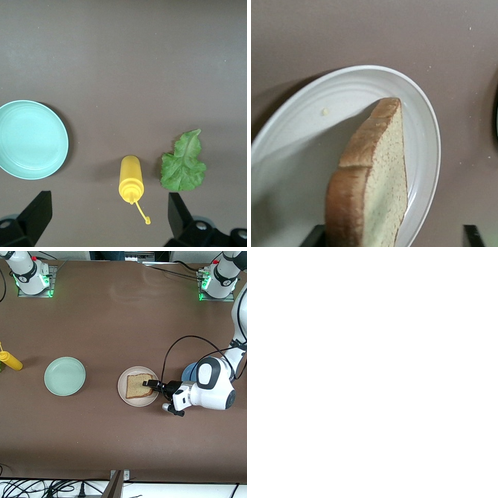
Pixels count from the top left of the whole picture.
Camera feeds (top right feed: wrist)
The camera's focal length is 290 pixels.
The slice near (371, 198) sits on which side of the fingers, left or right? left
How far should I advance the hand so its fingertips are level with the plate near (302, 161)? 0.049 m
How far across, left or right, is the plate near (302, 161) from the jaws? 0.072 m left
